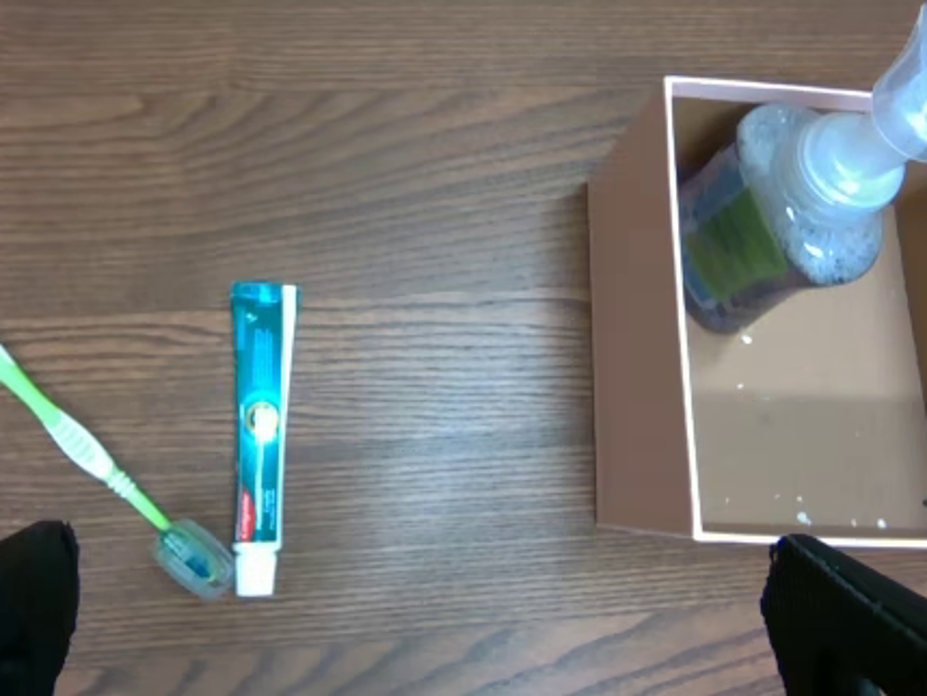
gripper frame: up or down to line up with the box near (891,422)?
down

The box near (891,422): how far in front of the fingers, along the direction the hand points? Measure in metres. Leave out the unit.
0.237

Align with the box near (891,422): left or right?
right

